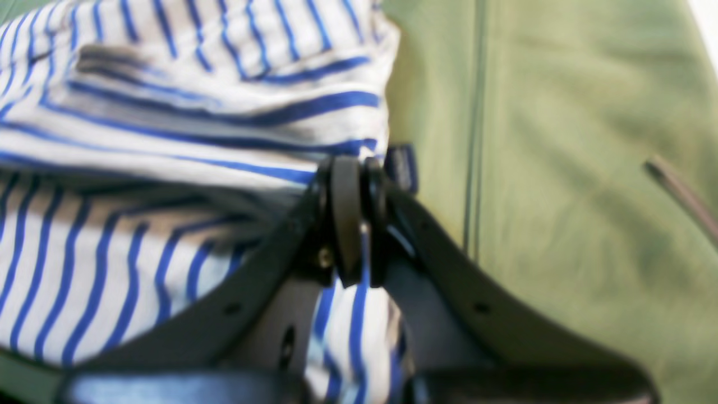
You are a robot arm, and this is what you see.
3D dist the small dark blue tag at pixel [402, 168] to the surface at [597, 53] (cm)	16.0
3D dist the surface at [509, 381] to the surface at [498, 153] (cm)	16.3
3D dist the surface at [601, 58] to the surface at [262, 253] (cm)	25.0
